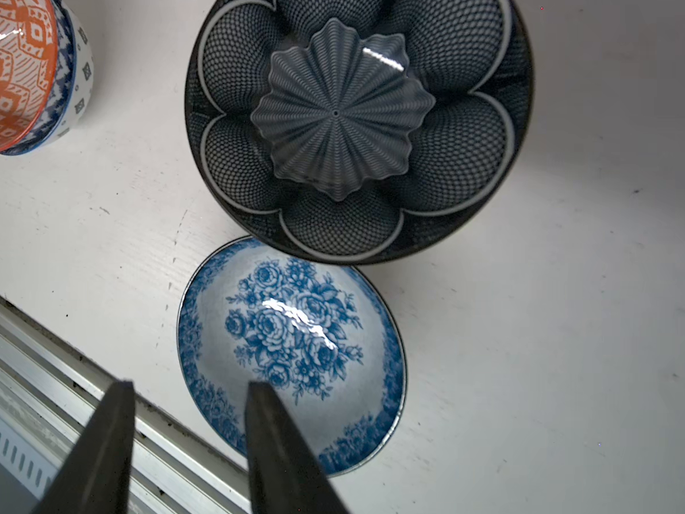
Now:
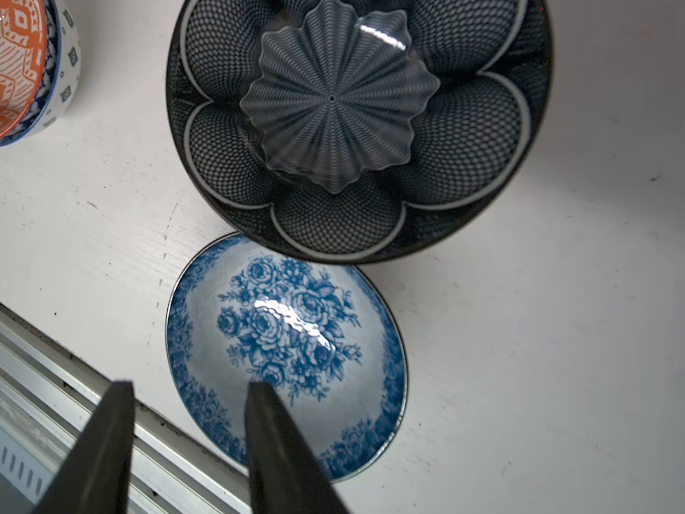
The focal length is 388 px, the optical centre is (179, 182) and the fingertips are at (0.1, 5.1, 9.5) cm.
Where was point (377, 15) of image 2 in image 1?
[377, 38]
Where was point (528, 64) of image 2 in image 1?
[513, 86]
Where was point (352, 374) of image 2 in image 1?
[354, 374]
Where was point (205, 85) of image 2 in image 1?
[219, 100]
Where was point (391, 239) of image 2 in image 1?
[390, 242]
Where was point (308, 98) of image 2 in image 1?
[314, 112]
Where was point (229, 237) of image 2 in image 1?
[238, 242]
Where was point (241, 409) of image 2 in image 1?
[243, 408]
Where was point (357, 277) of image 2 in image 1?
[359, 280]
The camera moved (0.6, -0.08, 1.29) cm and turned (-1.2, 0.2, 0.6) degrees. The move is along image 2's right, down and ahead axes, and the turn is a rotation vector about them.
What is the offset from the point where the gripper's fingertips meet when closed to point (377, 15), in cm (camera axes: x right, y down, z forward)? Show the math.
Same point in image 1: (377, 38)
Lens distortion: small
With the camera's turn undone = (377, 38) rotated by (1.2, -0.2, -0.6) degrees = (375, 27)
Disparity in y = 27 − 15 = 12 px
Pixels from centre = 27 − 182 = -155 px
Depth = (focal length × move down − pixels from centre × move ahead) / disparity = (388 × (-0.08) − (-155) × 1.29) / 12 = (-31.04 − (-199.95)) / 12 = 168.91 / 12 = 14.1 cm
Right of the camera ≈ 7.2 cm
Down from the camera ≈ -5.7 cm
Offset = (right, down, depth) − fingertips = (7.2, -5.7, 14.1) − (0.1, 5.1, 9.5) = (7.1, -10.8, 4.6) cm
Between the fingers? no
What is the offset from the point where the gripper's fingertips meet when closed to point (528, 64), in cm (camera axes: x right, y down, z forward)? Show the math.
Same point in image 1: (513, 86)
Lens distortion: small
With the camera's turn undone = (513, 86) rotated by (1.2, -0.2, -0.6) degrees = (511, 74)
Disparity in x = 511 − 528 = -17 px
Pixels from centre = 511 − 179 = 332 px
Depth = (focal length × move right − pixels from centre × move ahead) / disparity = (388 × 0.6 − 332 × 1.29) / (-17) = (232.8 − 428.28) / (-17) = -195.48 / (-17) = 11.5 cm
Right of the camera ≈ 10.4 cm
Down from the camera ≈ -3.3 cm
Offset = (right, down, depth) − fingertips = (10.4, -3.3, 11.5) − (0.1, 5.1, 9.5) = (10.3, -8.4, 2.0) cm
Between the fingers? no
